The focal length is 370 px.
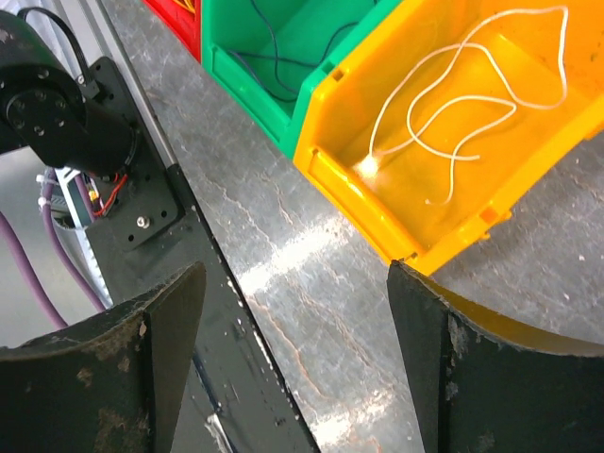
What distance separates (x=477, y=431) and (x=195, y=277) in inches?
3.96

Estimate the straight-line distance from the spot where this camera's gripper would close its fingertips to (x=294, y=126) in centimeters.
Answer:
12.7

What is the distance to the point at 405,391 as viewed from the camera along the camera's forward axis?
25.3 centimetres

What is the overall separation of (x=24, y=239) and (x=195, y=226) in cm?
21.2

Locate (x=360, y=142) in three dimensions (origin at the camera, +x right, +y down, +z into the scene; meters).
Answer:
(0.045, -0.063, 0.275)

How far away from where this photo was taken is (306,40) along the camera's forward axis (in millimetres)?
307

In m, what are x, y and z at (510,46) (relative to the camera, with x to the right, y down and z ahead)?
(0.145, -0.125, 0.253)

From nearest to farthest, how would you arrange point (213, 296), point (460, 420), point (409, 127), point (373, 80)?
point (460, 420)
point (373, 80)
point (409, 127)
point (213, 296)

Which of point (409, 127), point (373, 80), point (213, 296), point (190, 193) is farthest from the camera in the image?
point (190, 193)

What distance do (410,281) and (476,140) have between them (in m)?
0.174

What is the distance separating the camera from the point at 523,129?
244mm

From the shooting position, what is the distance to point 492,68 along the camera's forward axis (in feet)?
0.836

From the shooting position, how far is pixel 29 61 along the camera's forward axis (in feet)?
0.732

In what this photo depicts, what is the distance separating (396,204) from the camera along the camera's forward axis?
0.870 ft

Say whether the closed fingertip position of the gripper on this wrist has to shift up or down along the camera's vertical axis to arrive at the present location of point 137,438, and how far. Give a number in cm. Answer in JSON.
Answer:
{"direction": "down", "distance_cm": 3.3}

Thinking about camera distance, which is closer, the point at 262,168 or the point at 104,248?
the point at 262,168

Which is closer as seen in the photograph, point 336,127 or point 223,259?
point 336,127

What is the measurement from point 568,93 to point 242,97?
0.735 feet

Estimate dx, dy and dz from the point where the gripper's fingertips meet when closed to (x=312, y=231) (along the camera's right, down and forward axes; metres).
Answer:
(0.012, -0.015, 0.139)

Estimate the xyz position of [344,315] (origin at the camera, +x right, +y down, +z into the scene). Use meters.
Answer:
(0.033, 0.065, 0.272)

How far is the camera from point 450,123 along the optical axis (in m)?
0.260

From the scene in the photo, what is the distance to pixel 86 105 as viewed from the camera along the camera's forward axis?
28.4cm

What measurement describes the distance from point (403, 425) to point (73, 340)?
23.9 centimetres

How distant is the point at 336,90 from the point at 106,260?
10.44 inches

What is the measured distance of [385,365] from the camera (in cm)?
25.9

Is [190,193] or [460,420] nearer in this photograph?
[460,420]

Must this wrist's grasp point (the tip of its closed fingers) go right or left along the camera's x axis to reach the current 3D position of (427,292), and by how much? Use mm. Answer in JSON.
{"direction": "right", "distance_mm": 40}
